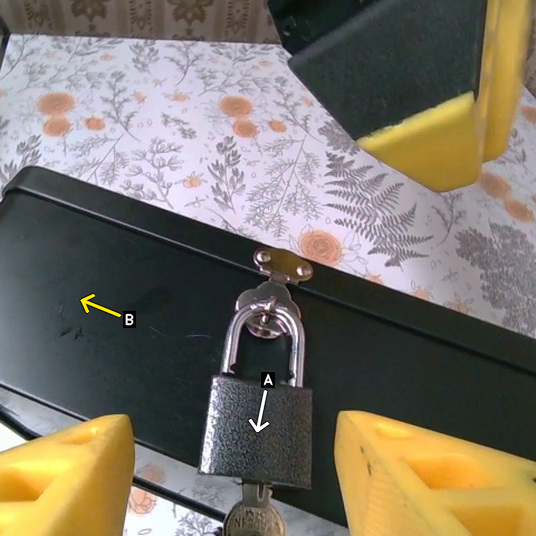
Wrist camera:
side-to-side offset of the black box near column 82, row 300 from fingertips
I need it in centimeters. 5 centimetres to the left to line up with the black box near column 82, row 300.
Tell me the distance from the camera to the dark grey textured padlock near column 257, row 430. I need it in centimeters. The depth is 12 centimetres.
